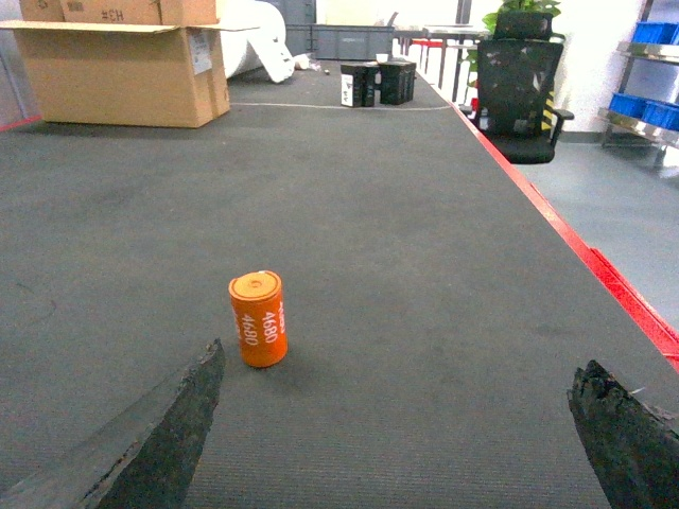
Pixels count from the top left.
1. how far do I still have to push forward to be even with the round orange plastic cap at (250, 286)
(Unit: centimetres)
Close to 23.3 centimetres.
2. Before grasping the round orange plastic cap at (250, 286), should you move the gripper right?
No
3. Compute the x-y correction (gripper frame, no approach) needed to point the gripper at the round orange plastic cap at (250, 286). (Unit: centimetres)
You'd move 9.6 centimetres to the left and 13.2 centimetres down.
